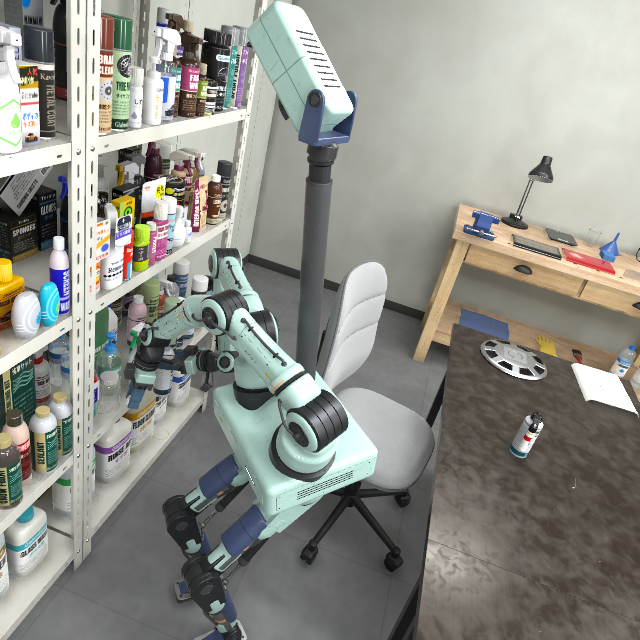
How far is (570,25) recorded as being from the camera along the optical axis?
9.369ft

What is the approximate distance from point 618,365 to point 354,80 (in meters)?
2.338

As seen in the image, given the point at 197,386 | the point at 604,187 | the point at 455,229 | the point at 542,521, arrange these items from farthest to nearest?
the point at 604,187, the point at 455,229, the point at 197,386, the point at 542,521

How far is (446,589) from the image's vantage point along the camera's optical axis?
114.5 centimetres

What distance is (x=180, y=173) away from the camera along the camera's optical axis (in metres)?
1.758

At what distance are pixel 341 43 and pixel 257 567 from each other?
2897 millimetres

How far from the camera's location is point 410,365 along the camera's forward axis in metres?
3.257

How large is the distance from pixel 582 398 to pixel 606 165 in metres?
1.775

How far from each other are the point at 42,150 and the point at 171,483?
4.826ft

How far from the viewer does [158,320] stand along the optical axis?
1.359 meters

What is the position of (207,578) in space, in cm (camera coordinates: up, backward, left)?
(-64.7, -132.2, 28.2)

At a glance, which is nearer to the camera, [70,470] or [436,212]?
[70,470]

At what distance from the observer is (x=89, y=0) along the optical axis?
964 millimetres

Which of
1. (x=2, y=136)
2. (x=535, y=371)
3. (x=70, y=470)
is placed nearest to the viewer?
(x=2, y=136)

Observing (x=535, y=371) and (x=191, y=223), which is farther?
(x=535, y=371)

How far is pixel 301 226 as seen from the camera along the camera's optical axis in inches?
148.51

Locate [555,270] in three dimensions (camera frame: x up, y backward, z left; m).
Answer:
(0.268, -2.866, -1.277)

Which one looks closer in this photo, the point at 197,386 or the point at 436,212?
the point at 197,386

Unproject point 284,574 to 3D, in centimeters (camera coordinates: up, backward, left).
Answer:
(-89.7, -186.3, 12.5)

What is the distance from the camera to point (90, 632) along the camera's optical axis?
1.562 meters

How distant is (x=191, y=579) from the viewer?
1330mm

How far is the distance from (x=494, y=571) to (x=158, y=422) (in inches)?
58.38

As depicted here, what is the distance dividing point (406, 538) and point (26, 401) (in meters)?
1.491
